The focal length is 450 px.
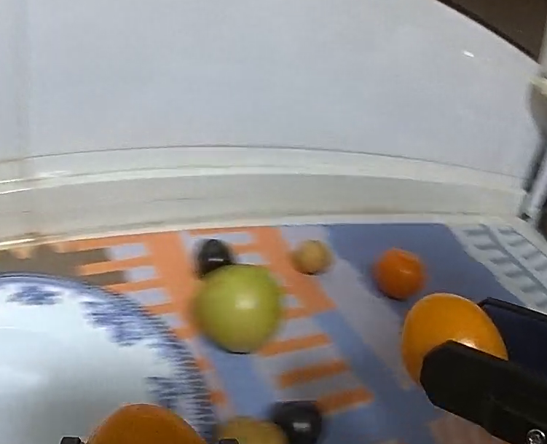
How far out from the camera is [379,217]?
47.3 cm

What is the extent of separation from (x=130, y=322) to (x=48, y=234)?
127 millimetres

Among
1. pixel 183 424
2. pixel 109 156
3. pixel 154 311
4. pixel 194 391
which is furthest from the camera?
pixel 109 156

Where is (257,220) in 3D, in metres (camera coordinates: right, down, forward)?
(-0.014, -0.001, 0.393)

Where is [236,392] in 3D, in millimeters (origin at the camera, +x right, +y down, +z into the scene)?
(-18, 89, 222)

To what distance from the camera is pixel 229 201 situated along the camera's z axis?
0.38 m

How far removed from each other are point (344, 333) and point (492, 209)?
44.4 cm

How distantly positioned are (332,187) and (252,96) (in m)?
0.12

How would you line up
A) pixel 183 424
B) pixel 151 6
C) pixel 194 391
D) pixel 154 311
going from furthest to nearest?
pixel 151 6, pixel 154 311, pixel 194 391, pixel 183 424

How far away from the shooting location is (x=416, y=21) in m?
0.40

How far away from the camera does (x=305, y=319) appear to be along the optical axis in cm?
29.1

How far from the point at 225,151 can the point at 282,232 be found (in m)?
0.08

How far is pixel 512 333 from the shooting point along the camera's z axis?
138 millimetres

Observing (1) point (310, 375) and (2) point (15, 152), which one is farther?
(2) point (15, 152)

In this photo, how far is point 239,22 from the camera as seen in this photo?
0.32m

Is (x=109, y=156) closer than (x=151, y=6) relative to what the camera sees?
No

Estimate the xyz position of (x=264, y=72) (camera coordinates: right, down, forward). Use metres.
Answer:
(-0.001, -0.123, 0.355)

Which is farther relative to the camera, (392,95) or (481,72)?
(481,72)

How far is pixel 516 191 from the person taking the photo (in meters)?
0.64

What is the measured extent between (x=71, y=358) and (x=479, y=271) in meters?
0.40

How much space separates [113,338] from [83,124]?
164 mm

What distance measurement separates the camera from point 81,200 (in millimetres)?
312

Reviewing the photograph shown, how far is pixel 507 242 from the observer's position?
544mm
